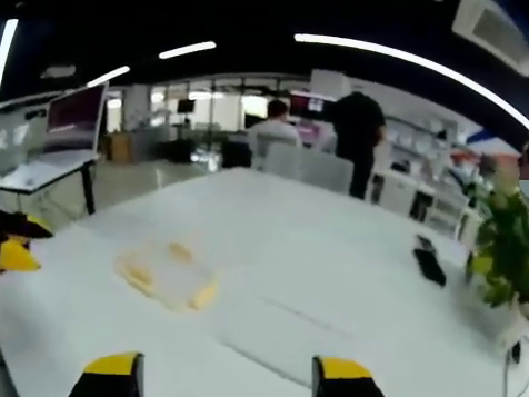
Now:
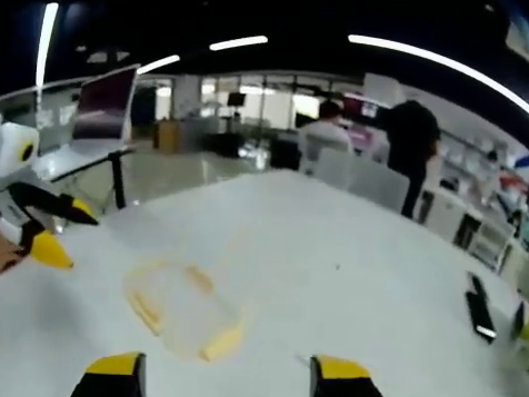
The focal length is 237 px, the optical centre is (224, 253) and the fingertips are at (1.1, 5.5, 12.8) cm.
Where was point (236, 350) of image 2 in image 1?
[217, 300]
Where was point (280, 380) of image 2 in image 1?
[258, 317]
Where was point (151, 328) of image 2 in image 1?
[144, 292]
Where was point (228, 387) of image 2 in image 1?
[216, 325]
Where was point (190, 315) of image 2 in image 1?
[175, 279]
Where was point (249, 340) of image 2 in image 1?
[227, 292]
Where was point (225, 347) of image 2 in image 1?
[208, 298]
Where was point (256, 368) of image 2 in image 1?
[236, 310]
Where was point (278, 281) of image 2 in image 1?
[244, 251]
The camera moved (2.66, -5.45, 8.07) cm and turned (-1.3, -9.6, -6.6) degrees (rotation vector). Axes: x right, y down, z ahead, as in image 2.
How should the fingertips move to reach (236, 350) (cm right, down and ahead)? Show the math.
Same point in image 1: (217, 300)
Lens distortion: too large to triangulate
Estimated depth ≈ 27.0 cm
Right of the camera ≈ 1.4 cm
Down from the camera ≈ 11.8 cm
From the fingertips = (right, down, depth) − fingertips = (1.4, 11.8, 27.0) − (1.1, 5.5, 12.8) = (0.3, 6.3, 14.2) cm
Between the fingers? no
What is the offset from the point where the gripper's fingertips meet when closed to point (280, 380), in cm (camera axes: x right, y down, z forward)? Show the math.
Same point in image 1: (258, 317)
Lens distortion: too large to triangulate
Estimated depth ≈ 23.6 cm
Right of the camera ≈ 6.4 cm
Down from the camera ≈ 14.4 cm
From the fingertips = (right, down, depth) − fingertips = (6.4, 14.4, 23.6) − (1.1, 5.5, 12.8) = (5.3, 8.9, 10.8) cm
Between the fingers? no
